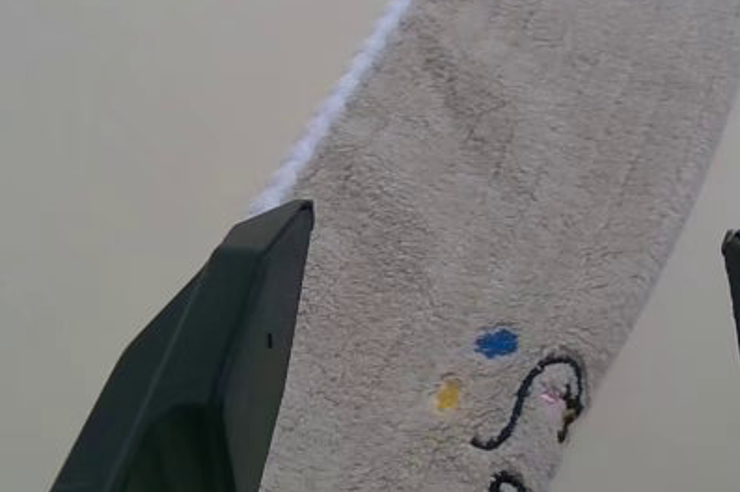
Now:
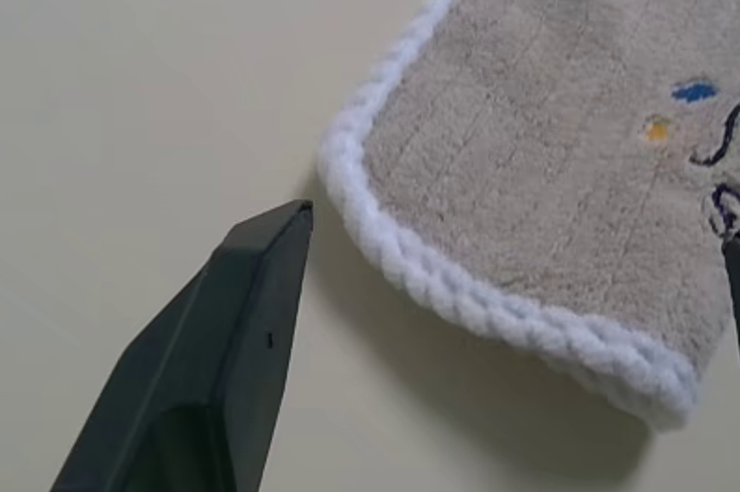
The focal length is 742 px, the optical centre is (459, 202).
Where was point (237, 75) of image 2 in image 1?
[41, 301]
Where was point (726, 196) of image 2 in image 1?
[505, 488]
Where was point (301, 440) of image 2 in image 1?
out of view
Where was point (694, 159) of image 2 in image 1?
[475, 441]
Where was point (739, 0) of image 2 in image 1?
[563, 220]
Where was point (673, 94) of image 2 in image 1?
[477, 341]
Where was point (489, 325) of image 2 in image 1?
out of view
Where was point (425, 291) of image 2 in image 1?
out of view
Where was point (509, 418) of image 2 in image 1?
out of view
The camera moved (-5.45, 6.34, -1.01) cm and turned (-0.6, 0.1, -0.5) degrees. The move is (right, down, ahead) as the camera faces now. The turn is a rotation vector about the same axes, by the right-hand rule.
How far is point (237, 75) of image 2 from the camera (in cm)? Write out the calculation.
Same point in image 1: (41, 301)
Lens distortion: small
Corrected for the turn = (41, 301) rotated by (0.6, -0.1, 0.5) degrees = (39, 290)
Shift in y = 290 - 75 = 215 px
Pixels from centre = 290 - 202 = 88 px
Depth = (focal length × move down - pixels from centre × move ahead) / shift = (742 × 6.34 - 88 × (-1.01)) / 215 = (4704.28 - (-88.88)) / 215 = 4793.16 / 215 = 22.3 cm
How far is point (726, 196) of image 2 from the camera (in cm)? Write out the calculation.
Same point in image 1: (505, 488)
Lens distortion: small
Corrected for the turn = (505, 488) rotated by (0.6, -0.1, 0.5) degrees = (501, 479)
Shift in y = 479 - 196 = 283 px
Pixels from centre = 479 - 202 = 277 px
Depth = (focal length × move down - pixels from centre × move ahead) / shift = (742 × 6.34 - 277 × (-1.01)) / 283 = (4704.28 - (-279.77)) / 283 = 4984.05 / 283 = 17.6 cm
